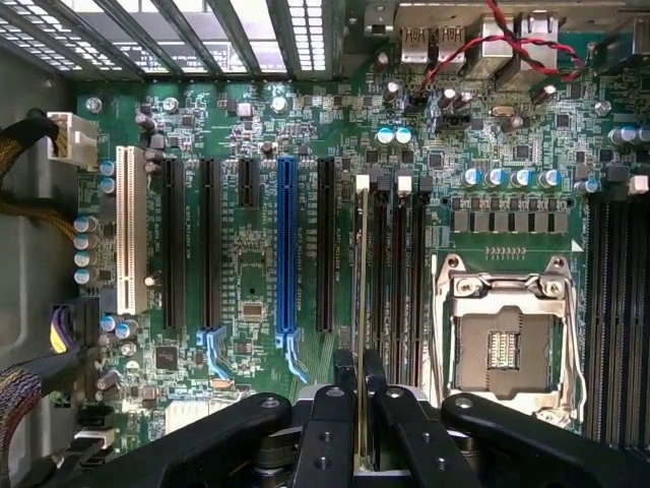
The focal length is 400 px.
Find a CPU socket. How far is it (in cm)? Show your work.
Position in the image: (504, 340)
Opposite edges: (431, 339), (577, 341)
Size in the image = sqrt((577 - 431)^2 + (341 - 339)^2) = 146 px
True size: about 7.7 cm
Depth = focal length * true size / size in the image = 400 * 7.7 / 146 = 21.1 cm
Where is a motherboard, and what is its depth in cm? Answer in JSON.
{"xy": [253, 276], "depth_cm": 21.5}
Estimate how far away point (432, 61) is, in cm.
20.2
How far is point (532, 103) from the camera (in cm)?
20.9
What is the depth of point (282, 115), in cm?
21.2
